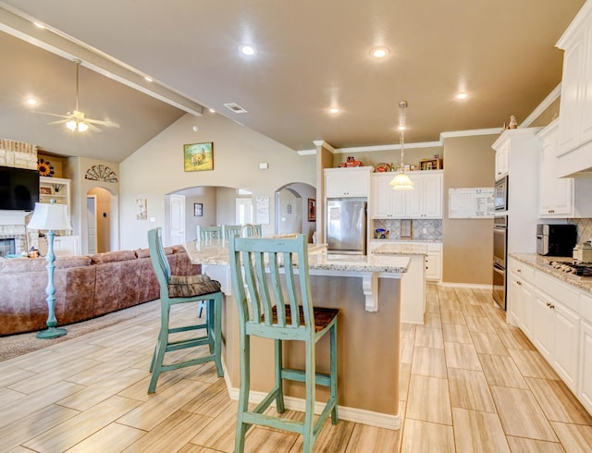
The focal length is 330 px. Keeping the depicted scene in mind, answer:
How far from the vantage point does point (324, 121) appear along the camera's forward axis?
16.8ft

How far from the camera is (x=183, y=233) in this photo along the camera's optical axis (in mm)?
10555

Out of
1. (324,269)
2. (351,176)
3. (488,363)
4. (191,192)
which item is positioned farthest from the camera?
(191,192)

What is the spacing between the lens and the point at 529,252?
152 inches

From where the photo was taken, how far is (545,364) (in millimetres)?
2832

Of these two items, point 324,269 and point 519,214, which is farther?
point 519,214

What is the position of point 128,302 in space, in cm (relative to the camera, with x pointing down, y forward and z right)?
(104, 455, -229)

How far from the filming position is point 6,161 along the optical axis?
684cm

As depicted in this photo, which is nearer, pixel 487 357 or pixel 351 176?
pixel 487 357

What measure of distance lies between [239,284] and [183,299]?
3.09 feet

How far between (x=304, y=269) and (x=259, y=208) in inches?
250

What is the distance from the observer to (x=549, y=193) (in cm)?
347

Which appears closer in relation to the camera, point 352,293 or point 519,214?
point 352,293

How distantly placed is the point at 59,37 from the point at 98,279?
3909 mm

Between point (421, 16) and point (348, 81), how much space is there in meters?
1.24

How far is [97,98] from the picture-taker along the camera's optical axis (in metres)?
6.87

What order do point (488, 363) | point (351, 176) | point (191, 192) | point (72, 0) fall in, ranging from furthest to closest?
point (191, 192) → point (351, 176) → point (488, 363) → point (72, 0)

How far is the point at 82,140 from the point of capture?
7.79m

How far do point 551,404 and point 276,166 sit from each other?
6310 mm

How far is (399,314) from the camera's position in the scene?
1978mm

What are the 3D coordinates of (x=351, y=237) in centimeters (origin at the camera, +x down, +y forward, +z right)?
(20, 633, 106)

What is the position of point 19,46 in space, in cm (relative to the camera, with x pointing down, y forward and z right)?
(-288, 534, -442)

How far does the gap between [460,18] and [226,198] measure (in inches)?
405
